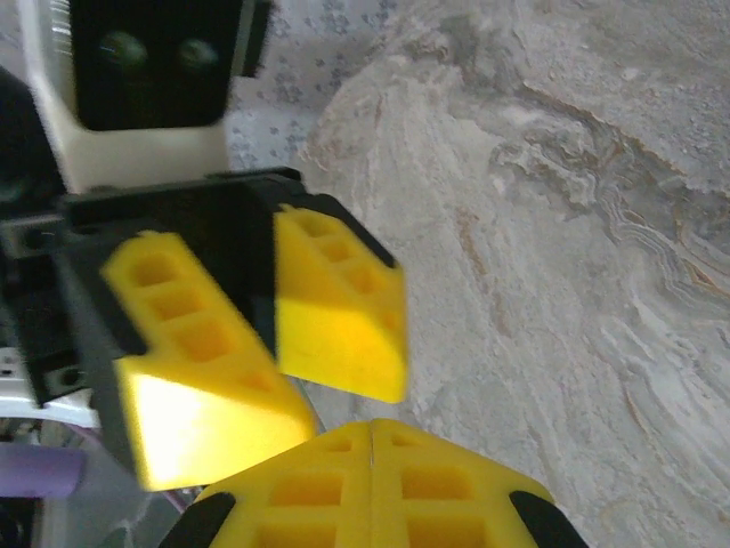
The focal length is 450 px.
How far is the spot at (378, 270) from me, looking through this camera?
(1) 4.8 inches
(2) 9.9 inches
1
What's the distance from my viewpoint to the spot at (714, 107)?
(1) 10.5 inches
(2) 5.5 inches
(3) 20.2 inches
1
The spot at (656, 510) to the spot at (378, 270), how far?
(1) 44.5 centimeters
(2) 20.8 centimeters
2
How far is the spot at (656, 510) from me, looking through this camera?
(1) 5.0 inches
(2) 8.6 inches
2
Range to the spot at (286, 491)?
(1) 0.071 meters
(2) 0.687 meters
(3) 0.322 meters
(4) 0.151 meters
1
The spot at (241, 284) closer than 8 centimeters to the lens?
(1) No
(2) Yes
1
